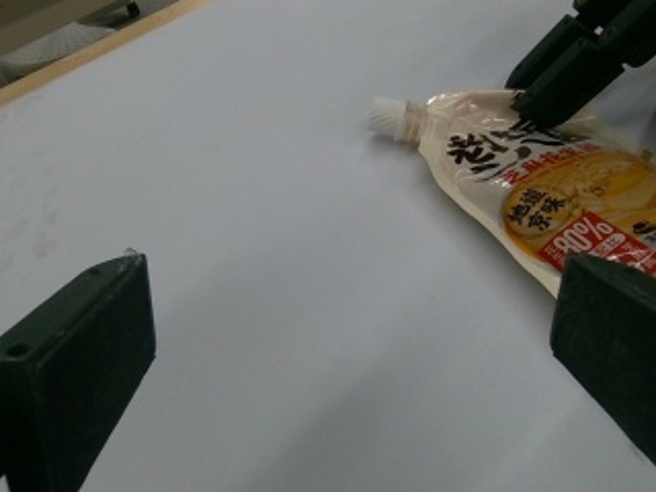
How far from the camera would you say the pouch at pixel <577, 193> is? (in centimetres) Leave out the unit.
17.0
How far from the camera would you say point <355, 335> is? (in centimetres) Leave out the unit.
16.8
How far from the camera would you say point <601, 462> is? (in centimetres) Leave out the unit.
13.3
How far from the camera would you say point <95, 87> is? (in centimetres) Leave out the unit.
32.1
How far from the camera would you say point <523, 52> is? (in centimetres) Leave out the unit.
26.2
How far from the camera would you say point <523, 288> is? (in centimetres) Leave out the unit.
17.1
